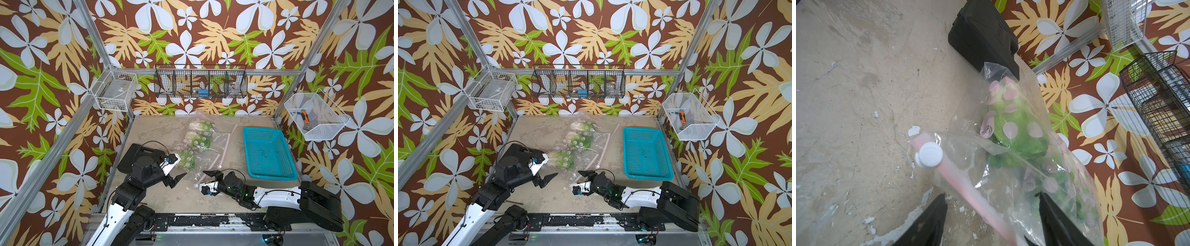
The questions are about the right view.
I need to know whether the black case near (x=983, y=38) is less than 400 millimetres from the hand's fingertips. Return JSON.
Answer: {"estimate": true}
